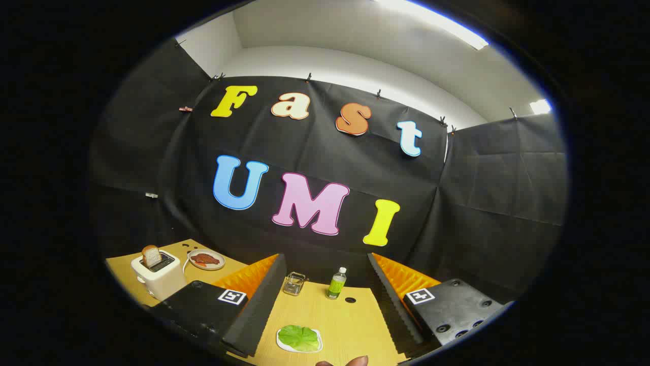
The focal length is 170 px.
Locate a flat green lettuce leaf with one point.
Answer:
(299, 337)

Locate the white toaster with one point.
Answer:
(157, 277)

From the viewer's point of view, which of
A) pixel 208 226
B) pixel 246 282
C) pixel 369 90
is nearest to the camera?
pixel 246 282

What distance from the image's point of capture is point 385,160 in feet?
2.867

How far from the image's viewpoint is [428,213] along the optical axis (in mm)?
880

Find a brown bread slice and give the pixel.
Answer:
(151,254)

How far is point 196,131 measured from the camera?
790 mm

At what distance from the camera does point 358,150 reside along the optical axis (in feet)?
2.839

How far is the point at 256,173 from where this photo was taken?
0.812 meters

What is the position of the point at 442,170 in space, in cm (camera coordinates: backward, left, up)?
(-91.2, -73.8, 14.4)

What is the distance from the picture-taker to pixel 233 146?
80.9cm

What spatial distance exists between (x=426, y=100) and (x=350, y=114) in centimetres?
76.9

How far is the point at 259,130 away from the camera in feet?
2.707

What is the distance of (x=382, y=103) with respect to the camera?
904mm

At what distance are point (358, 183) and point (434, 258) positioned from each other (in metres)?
0.694

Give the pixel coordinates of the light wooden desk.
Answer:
[350, 325]

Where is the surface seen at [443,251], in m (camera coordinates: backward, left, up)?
(-0.723, -0.648, -0.407)

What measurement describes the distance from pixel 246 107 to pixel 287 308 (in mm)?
1224

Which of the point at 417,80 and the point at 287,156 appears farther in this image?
the point at 417,80

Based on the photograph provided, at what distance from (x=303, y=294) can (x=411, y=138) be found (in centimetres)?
114.2
